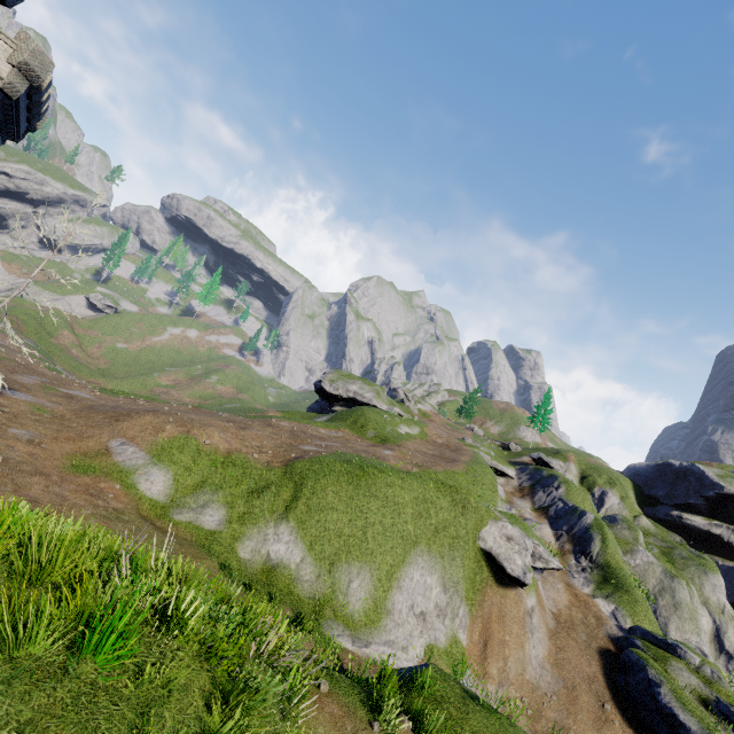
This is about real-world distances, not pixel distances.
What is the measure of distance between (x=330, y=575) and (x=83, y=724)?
44.7 ft

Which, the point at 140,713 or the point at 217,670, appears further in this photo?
the point at 217,670

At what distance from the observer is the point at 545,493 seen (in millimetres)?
38750

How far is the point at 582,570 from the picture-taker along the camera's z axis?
89.5 ft

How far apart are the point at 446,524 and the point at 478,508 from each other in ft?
7.62

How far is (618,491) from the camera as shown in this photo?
47.2 m

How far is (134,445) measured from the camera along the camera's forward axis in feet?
58.7

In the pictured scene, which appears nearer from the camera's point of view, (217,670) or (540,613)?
(217,670)

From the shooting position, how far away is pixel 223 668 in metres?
5.76

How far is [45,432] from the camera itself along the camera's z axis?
53.9 ft

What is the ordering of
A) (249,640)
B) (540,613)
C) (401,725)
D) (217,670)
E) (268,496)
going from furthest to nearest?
1. (540,613)
2. (268,496)
3. (401,725)
4. (249,640)
5. (217,670)

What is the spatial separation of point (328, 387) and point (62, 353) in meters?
49.7

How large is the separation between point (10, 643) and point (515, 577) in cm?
2026

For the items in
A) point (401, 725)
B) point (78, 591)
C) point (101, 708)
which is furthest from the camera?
point (401, 725)

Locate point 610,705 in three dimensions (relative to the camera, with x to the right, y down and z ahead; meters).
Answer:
(11.70, 16.28, 17.62)

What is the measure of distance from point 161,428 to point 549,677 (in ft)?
76.4

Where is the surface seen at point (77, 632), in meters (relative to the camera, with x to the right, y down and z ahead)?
(-3.84, 3.52, 4.87)

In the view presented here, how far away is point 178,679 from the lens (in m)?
4.99

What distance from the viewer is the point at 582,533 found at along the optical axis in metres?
30.3

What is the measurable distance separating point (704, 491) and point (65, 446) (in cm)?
6050

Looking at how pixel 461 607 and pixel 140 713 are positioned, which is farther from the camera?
pixel 461 607

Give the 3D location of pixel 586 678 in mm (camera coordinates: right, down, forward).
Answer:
(11137, 15789, 18609)

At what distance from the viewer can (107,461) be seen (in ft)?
54.3
